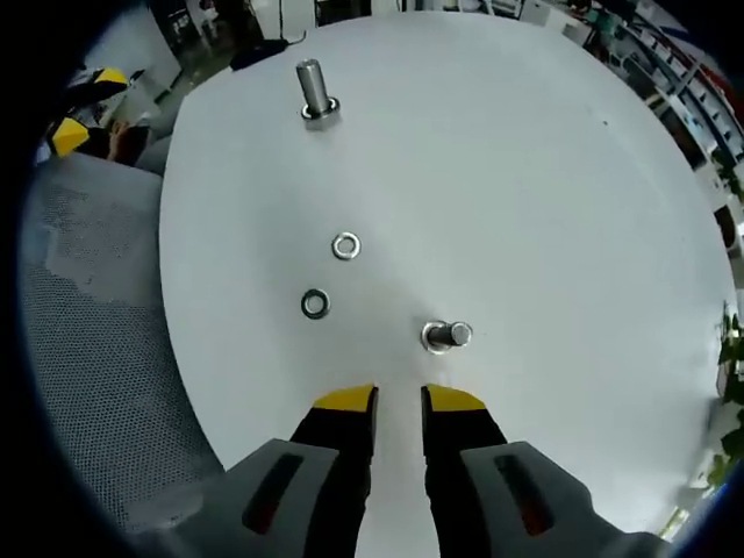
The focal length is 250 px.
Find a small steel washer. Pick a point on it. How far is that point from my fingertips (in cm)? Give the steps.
Where the fingertips would meet: pixel (408, 378), depth ≈ 12.8 cm
Small steel washer: pixel (314, 293), depth ≈ 14.9 cm
Ahead = object depth - fingertip depth = 14.9 - 12.8 = 2.1 cm
Right of the fingertips ≈ -5.8 cm
Down from the fingertips ≈ -4.6 cm
Straight-line distance = √(ahead² + right² + down²) = √(2.1² + (-5.8)² + (-4.6)²) = 7.7 cm
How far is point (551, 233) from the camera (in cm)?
15.6
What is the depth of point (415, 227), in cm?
15.9
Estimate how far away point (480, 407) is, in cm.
8.1
